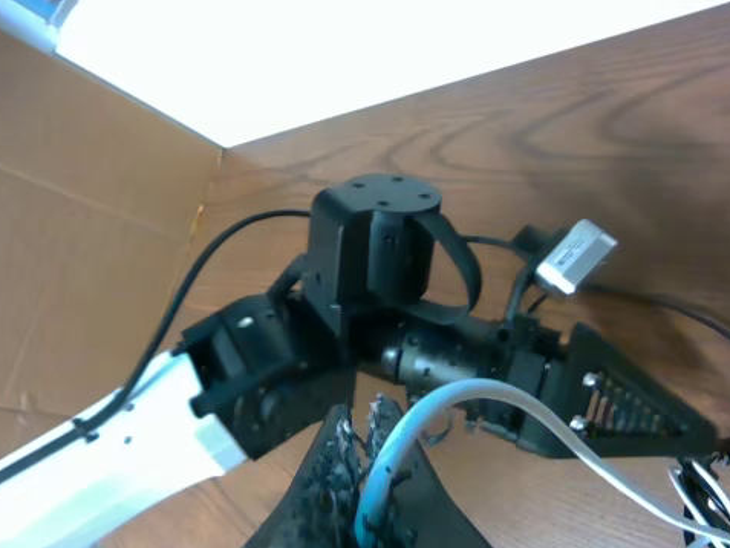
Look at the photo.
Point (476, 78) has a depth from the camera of 62 cm.
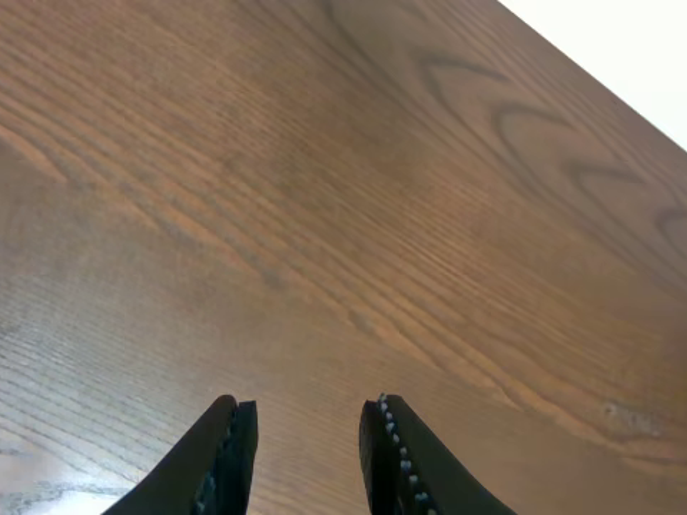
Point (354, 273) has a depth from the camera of 40 cm.
